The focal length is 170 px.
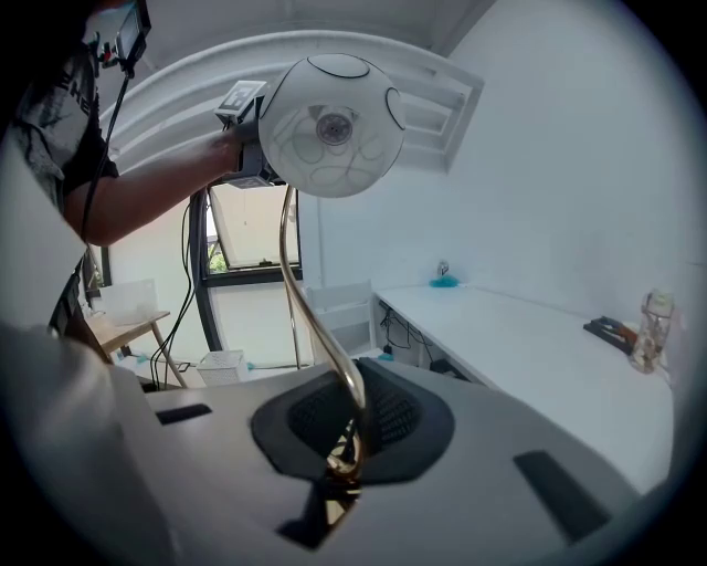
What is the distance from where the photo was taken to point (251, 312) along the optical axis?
1.185 meters

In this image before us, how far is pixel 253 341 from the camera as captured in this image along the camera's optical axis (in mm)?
1225

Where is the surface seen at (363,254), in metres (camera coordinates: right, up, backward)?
(0.045, 0.159, -1.007)

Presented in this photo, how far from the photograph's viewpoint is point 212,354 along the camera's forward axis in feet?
3.495

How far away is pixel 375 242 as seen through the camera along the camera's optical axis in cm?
100.5

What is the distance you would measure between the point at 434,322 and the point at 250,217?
1434mm

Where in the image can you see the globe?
[333,125]

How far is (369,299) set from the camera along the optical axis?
0.953 metres

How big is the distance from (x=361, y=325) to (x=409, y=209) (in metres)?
0.801

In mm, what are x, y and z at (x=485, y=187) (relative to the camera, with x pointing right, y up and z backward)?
(728, 528, -728)

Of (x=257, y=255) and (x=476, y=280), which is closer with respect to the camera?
(x=476, y=280)

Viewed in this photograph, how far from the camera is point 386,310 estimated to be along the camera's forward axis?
104.7 centimetres

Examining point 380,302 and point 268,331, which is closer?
point 380,302

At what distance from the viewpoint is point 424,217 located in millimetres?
1027

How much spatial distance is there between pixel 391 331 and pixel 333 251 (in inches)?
24.77

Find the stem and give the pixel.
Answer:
(289, 278)

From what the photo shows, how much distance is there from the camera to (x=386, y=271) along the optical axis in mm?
1046

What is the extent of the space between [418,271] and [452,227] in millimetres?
418

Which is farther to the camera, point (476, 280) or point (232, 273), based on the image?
point (232, 273)
